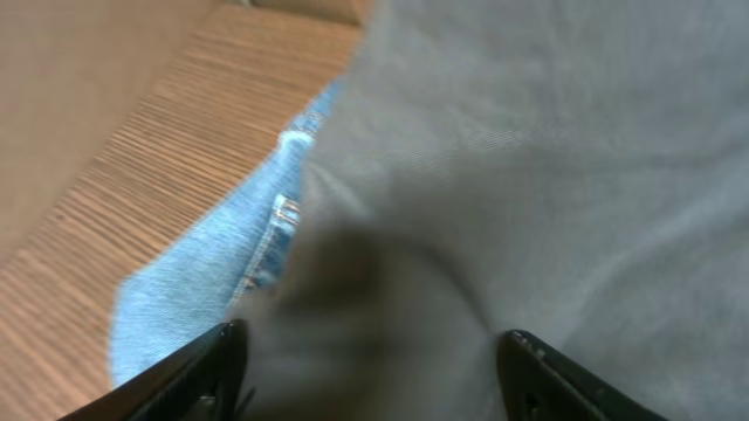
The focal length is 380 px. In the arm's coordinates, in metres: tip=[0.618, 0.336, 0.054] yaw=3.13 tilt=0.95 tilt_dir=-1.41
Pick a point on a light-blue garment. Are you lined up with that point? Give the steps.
Light-blue garment: pixel (225, 259)
Going straight down, the gripper lands at: (405, 365)
Offset right in the image ≈ -0.048 m
Offset up in the image ≈ 0.027 m
Image right, in the arm's axes = (cos(yaw), sin(yaw)) = (cos(3.13), sin(3.13)) = (-1.000, 0.012)
Image up, in the arm's axes = (-sin(yaw), cos(yaw)) = (-0.012, -1.000)
Move = offset right × image right + offset up × image up = -0.048 × (-1.000, 0.012) + 0.027 × (-0.012, -1.000) = (0.048, -0.028) m
New position = tip + move = (0.618, 0.336) + (0.048, -0.028) = (0.666, 0.308) m
Length of the move = √(0.048² + (-0.028)²) = 0.056 m
Lined up (within 0.02 m)? 0.056 ≥ 0.02, so no
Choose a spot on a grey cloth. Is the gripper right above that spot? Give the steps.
Grey cloth: pixel (527, 202)
Going straight down, the gripper lands at: (405, 365)
Offset right in the image ≈ 0.052 m
Offset up in the image ≈ 0.060 m
Image right, in the arm's axes = (cos(yaw), sin(yaw)) = (cos(3.13), sin(3.13)) = (-1.000, 0.012)
Image up, in the arm's axes = (-sin(yaw), cos(yaw)) = (-0.012, -1.000)
Move = offset right × image right + offset up × image up = 0.052 × (-1.000, 0.012) + 0.060 × (-0.012, -1.000) = (-0.053, -0.059) m
New position = tip + move = (0.618, 0.336) + (-0.053, -0.059) = (0.565, 0.277) m
Length of the move = √((-0.053)² + (-0.059)²) = 0.079 m
Lined up (within 0.02 m)? 0.079 ≥ 0.02, so no
